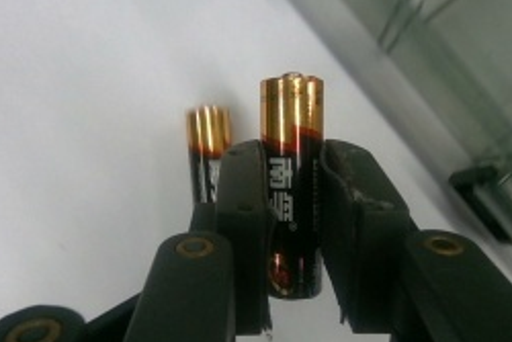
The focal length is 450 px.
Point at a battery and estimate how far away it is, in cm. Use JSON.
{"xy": [291, 93], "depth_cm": 9.8}
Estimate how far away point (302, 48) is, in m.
0.149
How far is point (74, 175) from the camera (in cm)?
15.8
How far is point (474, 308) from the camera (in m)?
0.061
